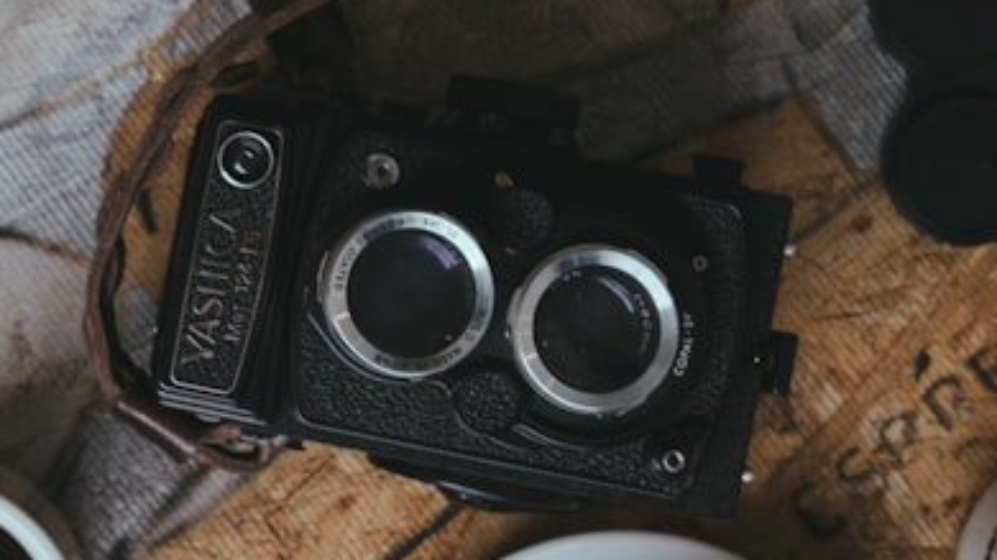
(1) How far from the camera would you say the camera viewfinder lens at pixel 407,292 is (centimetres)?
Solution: About 62.0 centimeters
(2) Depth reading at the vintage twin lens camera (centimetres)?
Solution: About 61.5 centimeters
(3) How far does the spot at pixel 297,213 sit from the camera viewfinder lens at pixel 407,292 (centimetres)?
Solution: About 3.4 centimeters
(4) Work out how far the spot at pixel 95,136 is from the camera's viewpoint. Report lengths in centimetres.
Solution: About 68.7 centimeters
